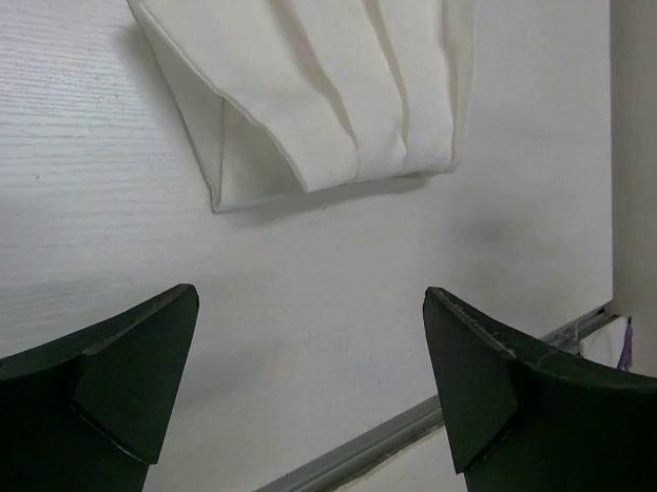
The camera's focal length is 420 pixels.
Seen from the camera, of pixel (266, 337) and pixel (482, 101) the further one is pixel (482, 101).
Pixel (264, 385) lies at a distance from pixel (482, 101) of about 0.345 meters.
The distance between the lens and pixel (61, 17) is 0.195 meters.
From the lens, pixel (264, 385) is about 0.275 meters away.
